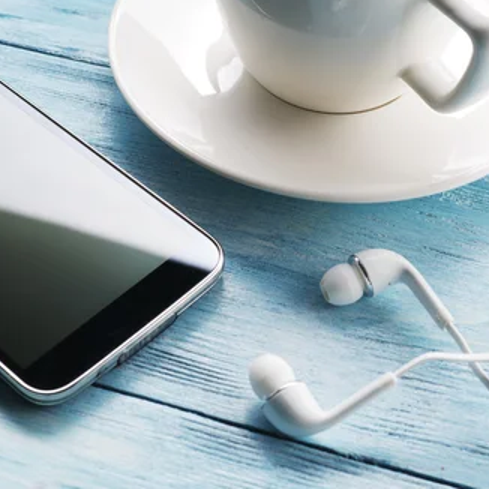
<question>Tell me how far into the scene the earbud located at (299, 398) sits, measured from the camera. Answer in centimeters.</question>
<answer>Roughly 41.4 cm</answer>
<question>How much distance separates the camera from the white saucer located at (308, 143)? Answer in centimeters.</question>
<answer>Roughly 47.4 cm</answer>
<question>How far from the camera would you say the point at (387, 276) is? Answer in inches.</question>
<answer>Roughly 17.4 in</answer>
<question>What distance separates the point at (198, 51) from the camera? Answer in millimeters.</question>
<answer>Roughly 509 mm</answer>
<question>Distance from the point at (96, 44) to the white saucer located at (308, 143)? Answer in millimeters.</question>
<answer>Roughly 96 mm</answer>
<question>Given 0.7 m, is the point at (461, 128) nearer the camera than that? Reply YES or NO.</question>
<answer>YES</answer>
